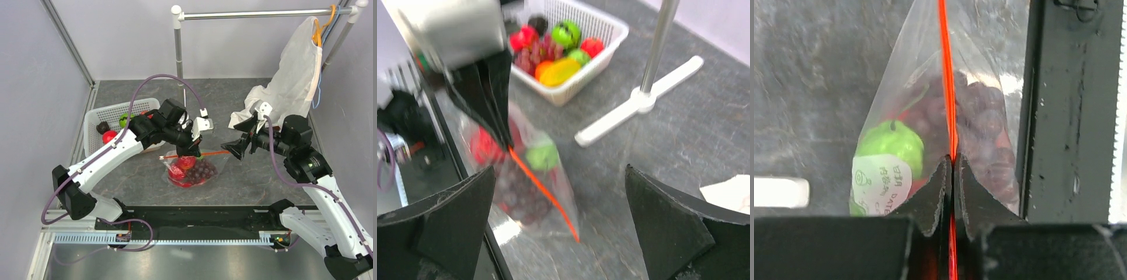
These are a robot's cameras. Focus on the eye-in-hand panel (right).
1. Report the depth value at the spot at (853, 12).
0.360 metres or so.
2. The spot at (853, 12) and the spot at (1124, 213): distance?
Roughly 0.432 metres in a straight line.
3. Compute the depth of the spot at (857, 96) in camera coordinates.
It's 0.364 metres away.
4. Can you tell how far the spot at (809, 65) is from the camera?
Estimated at 0.356 metres.
